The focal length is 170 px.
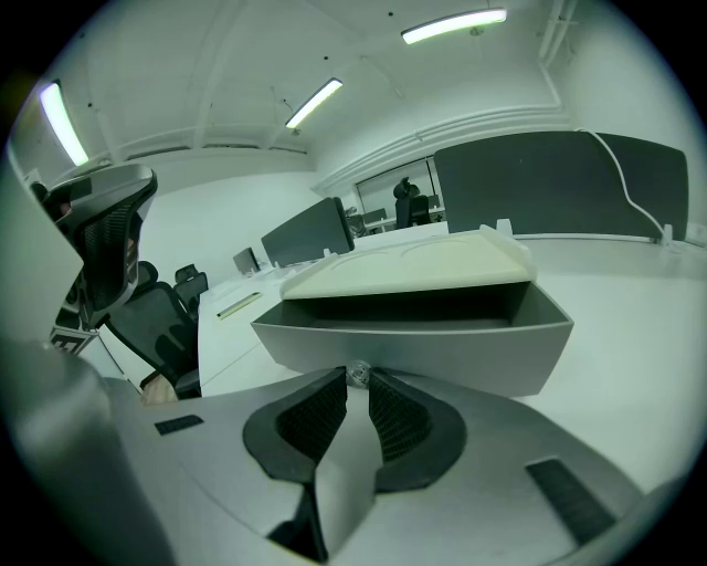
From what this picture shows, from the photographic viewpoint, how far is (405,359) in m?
0.101

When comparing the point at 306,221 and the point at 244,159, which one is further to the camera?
the point at 244,159

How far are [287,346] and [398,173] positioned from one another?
384.0cm

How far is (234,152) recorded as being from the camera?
2.313m

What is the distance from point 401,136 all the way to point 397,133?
51.3 cm

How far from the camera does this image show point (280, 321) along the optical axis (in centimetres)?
16.8

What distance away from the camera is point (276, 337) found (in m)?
0.137

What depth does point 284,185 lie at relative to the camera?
3106mm

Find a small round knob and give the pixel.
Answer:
(359, 374)

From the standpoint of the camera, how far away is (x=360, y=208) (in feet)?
12.594

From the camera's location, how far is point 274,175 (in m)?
2.937

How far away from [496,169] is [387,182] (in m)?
3.581

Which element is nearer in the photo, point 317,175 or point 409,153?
point 409,153

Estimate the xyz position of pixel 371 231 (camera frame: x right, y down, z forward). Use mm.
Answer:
(324, -1195, 3591)

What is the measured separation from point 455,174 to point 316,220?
552 millimetres

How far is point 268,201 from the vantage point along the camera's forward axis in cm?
289.3

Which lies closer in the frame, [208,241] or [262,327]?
[262,327]

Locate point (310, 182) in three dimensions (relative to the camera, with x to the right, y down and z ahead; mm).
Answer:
(-1107, -2469, 3583)

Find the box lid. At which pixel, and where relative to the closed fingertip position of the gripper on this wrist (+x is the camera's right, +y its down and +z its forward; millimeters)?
(409, 265), offset (54, -71, 41)
